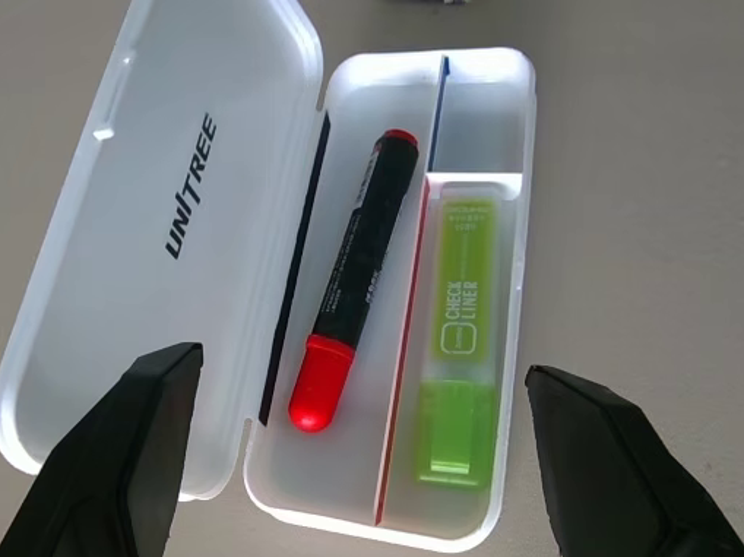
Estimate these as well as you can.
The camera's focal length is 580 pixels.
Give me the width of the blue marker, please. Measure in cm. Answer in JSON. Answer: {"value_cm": null}
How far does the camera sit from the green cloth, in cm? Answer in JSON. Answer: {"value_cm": null}
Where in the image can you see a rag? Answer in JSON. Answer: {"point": null}
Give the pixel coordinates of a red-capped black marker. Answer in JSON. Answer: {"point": [352, 285]}
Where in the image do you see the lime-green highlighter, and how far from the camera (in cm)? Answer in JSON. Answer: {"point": [458, 344], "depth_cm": 19.9}
